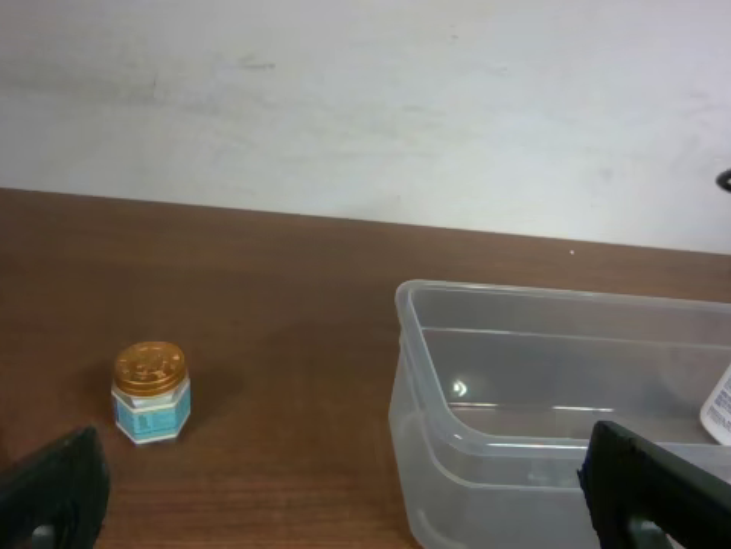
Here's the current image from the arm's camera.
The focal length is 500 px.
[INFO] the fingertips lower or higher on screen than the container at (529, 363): lower
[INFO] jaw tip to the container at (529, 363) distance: 11.3 inches
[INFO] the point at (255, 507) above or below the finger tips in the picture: below
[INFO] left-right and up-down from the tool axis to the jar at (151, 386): 4.3 inches left, then 4.1 inches down
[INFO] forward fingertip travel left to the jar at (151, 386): 5.8 inches
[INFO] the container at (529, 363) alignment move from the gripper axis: 5.0 inches right, then 5.4 inches down
